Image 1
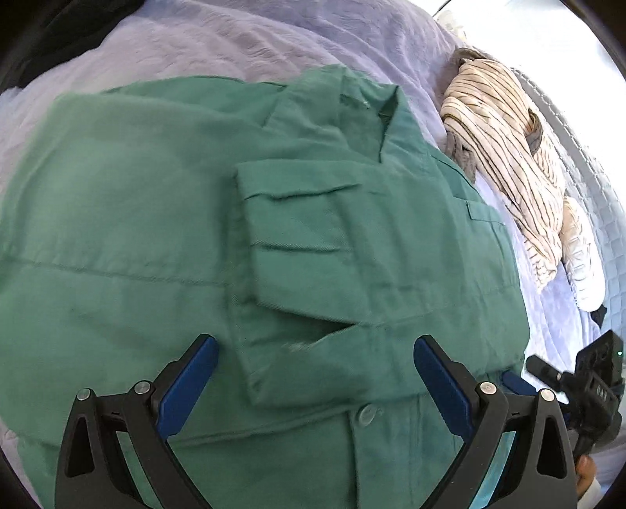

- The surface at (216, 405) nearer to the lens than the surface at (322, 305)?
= Yes.
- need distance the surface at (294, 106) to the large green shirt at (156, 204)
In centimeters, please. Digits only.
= 12.2
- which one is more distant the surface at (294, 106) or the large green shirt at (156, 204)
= surface at (294, 106)
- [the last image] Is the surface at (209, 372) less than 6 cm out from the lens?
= No.
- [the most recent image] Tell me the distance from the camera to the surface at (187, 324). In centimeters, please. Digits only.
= 10.0
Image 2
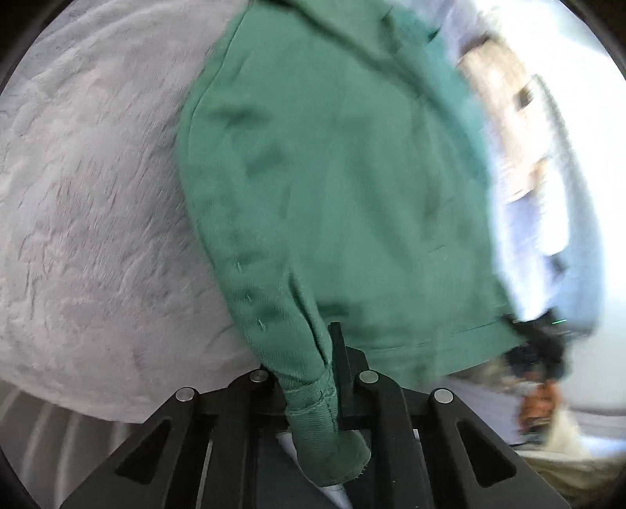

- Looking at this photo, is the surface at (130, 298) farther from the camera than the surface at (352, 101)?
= No.
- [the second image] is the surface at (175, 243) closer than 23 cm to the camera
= Yes.
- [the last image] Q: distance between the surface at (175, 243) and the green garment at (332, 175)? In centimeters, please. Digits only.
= 10.8
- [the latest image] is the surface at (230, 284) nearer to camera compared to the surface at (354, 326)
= Yes.
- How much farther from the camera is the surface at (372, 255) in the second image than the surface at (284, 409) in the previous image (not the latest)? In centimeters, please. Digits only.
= 5.8
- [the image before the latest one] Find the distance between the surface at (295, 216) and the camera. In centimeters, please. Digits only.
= 13.7
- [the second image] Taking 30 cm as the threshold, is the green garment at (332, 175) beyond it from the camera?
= No.
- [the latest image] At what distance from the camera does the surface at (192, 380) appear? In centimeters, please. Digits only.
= 14.0
